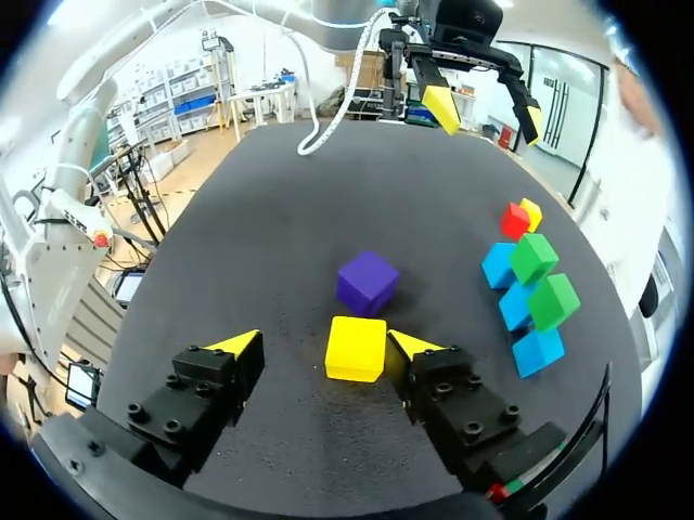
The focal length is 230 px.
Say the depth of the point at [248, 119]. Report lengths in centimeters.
321.0
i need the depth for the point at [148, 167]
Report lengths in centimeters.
188.6
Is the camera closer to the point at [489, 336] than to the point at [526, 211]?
yes
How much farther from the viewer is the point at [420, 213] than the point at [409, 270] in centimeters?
5.5
